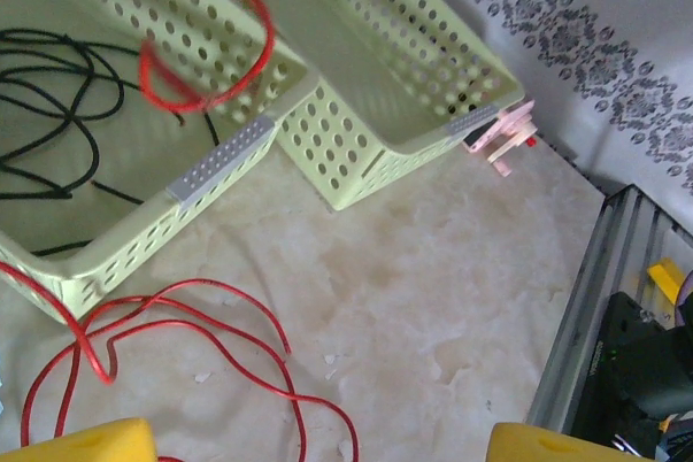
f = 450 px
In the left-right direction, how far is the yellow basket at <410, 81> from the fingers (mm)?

For the yellow basket at <410, 81>: 92 mm to the right.

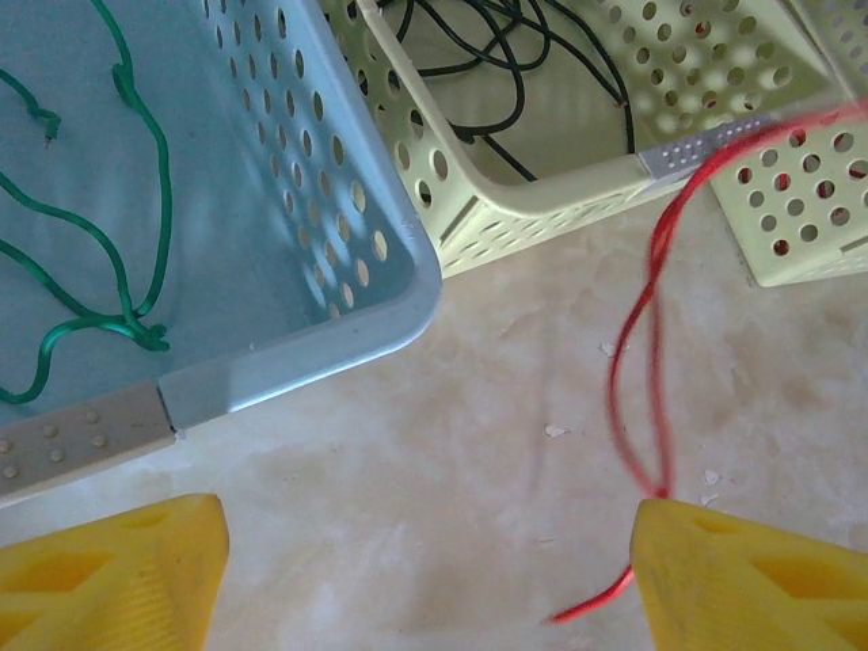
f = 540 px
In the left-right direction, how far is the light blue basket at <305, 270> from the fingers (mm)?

For the light blue basket at <305, 270>: 44 mm to the left.

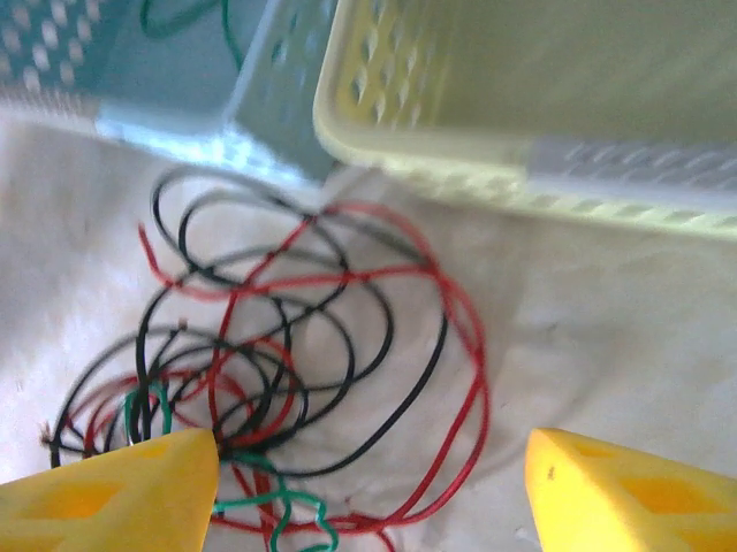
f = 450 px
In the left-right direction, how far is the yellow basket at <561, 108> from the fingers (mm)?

For the yellow basket at <561, 108>: 82 mm to the right.

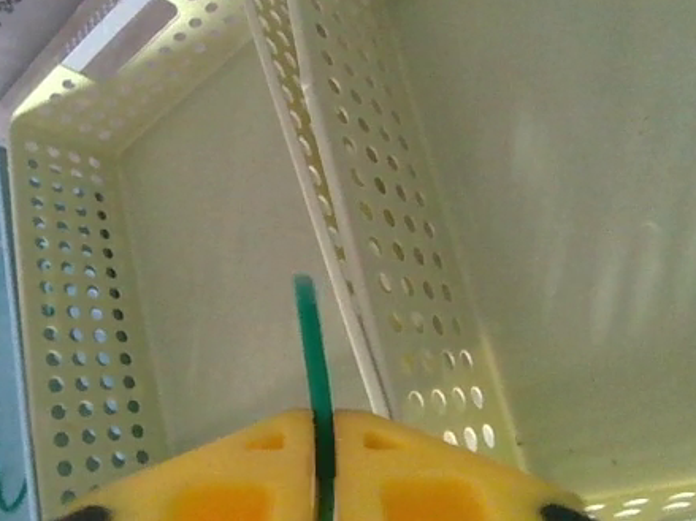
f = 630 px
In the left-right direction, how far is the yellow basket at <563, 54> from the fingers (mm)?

For the yellow basket at <563, 54>: 108 mm to the right.

